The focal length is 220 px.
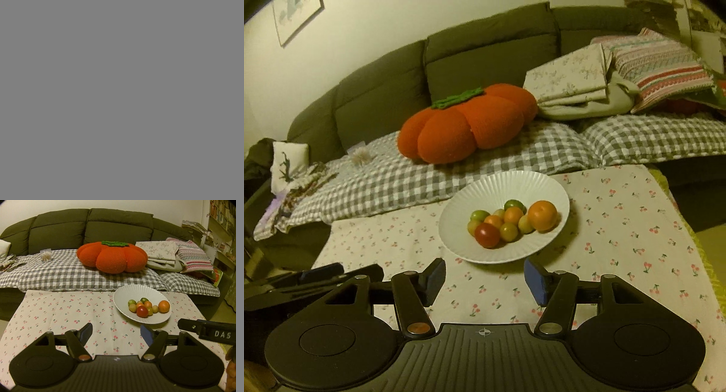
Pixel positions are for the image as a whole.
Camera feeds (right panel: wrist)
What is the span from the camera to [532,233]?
32.6 centimetres

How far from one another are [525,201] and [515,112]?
19.0 centimetres

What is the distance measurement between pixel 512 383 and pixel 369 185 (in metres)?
0.593

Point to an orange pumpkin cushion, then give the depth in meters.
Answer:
(467, 123), 0.433 meters

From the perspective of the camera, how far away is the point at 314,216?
584 millimetres

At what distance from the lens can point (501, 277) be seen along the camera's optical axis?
29.8cm

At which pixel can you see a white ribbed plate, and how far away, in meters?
[461, 216], 0.390 meters

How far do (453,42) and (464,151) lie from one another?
2.244 feet

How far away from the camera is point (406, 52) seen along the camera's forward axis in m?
0.833

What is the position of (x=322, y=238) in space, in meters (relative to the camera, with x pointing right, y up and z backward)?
(-0.576, -0.101, -0.634)

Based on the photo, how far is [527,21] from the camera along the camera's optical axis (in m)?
0.657

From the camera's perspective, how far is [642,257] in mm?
247

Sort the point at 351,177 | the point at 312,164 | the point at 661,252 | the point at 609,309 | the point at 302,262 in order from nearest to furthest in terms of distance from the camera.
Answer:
the point at 609,309
the point at 661,252
the point at 351,177
the point at 302,262
the point at 312,164

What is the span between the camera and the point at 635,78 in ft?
1.354

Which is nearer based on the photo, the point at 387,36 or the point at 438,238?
the point at 438,238

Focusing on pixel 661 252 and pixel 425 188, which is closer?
pixel 661 252

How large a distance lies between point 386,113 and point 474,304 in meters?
0.951

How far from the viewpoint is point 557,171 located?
16.09 inches

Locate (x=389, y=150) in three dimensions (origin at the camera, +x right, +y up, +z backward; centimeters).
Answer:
(-33.3, 20.2, -71.2)

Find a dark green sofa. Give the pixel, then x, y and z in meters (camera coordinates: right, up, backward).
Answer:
(485, 51), at (-0.003, 0.632, -0.745)

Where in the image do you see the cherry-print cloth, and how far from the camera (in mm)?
(635, 228), 284 mm
